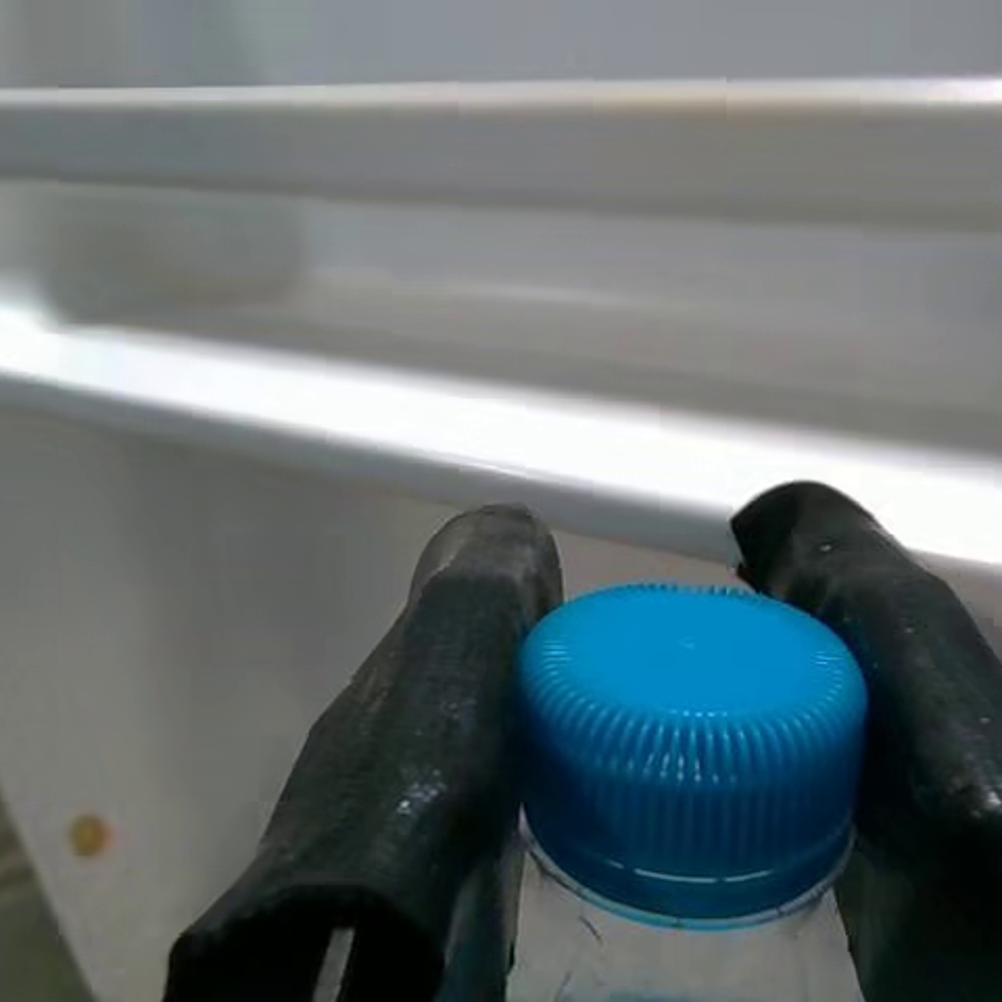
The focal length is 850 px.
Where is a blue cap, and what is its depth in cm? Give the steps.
Pixel: (698, 714)
Opposite edges: (527, 751), (861, 751)
Apparent size = 861 − 527 = 334 px
Physical size ≈ 2.5 cm
Depth = focal length × physical size ÷ apparent size = 850 × 2.5 ÷ 334 = 6.4 cm
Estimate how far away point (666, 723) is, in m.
0.061
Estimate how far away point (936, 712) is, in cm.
6.1
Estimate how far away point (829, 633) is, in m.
0.070
